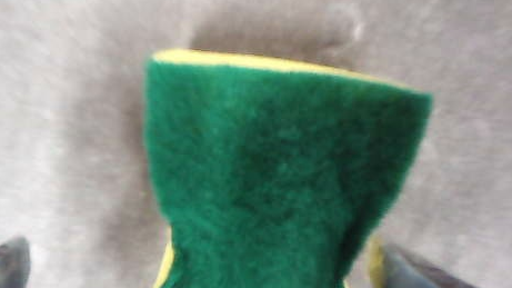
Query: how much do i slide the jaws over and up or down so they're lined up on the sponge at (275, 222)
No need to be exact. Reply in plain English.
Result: Correction is 2 cm to the right and 1 cm up.
